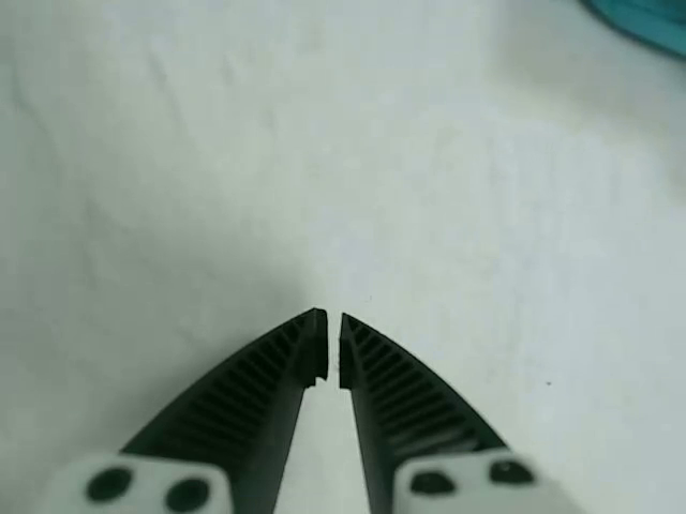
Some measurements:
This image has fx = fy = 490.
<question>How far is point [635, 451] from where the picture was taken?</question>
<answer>15.8 cm.</answer>
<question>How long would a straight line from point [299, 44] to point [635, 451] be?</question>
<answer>16.8 cm.</answer>
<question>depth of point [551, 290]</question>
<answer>15.7 cm.</answer>
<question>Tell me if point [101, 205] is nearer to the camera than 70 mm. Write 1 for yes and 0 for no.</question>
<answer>0</answer>
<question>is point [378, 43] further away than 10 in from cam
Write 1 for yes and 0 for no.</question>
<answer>0</answer>
